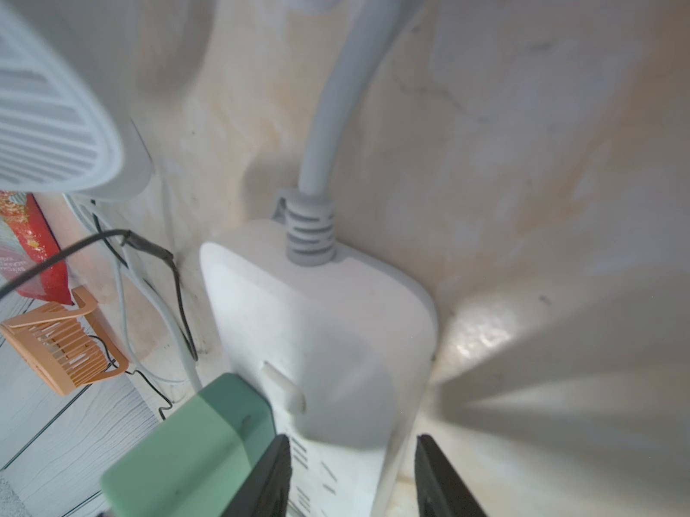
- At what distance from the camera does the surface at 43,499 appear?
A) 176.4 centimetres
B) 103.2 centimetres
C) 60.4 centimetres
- C
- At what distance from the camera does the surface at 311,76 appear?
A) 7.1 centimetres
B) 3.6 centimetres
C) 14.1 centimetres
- A
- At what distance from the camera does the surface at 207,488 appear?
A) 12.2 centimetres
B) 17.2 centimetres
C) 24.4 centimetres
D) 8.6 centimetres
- D
